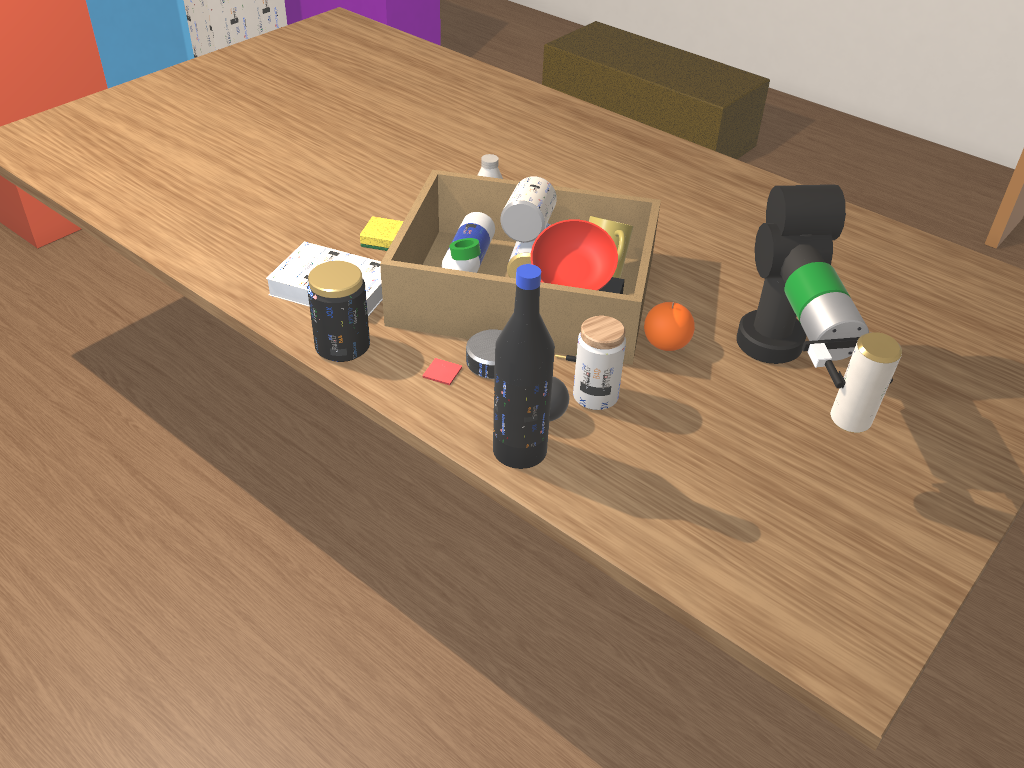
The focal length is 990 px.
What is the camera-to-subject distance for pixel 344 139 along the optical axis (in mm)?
2050

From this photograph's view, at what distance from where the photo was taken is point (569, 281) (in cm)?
156.5

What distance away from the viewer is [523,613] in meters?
1.99

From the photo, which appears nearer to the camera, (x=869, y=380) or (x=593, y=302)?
(x=869, y=380)

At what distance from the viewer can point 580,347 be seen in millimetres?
1387

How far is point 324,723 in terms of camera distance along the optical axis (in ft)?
5.89

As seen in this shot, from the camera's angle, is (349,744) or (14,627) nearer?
(349,744)

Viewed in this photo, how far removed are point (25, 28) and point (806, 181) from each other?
2415 mm

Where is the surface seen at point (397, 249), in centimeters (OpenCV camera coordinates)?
(-17.8, -21.0, 153.7)

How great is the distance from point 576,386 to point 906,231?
2.673 ft

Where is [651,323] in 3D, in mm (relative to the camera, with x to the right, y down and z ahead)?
(215, -93, 1521)

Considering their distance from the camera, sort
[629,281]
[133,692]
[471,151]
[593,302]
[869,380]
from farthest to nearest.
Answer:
1. [471,151]
2. [133,692]
3. [629,281]
4. [593,302]
5. [869,380]

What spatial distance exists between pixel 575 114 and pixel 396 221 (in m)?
0.61

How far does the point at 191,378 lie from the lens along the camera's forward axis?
8.193 ft

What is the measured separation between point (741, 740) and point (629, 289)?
2.779 ft

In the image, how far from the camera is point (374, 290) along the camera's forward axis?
159.6 centimetres

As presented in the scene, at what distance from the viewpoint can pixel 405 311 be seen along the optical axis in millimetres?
1553
